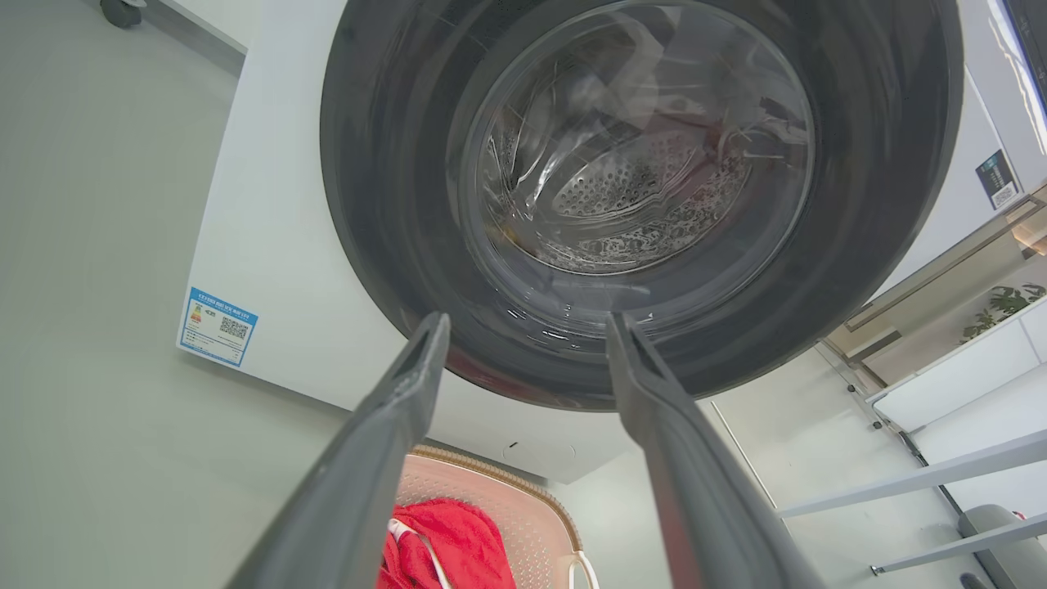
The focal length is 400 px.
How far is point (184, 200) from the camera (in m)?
0.573
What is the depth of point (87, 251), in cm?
45.1
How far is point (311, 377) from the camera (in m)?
0.545
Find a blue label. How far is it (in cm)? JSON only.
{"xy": [216, 326], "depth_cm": 49.2}
